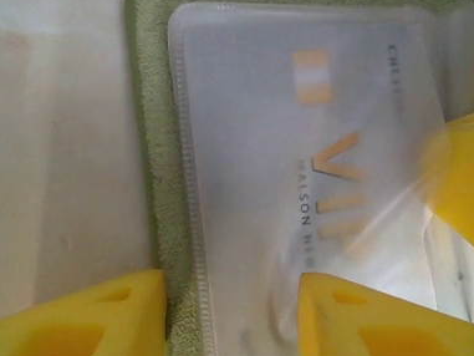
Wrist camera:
tool tip to the single card holder at x=149, y=140 ... 34 millimetres
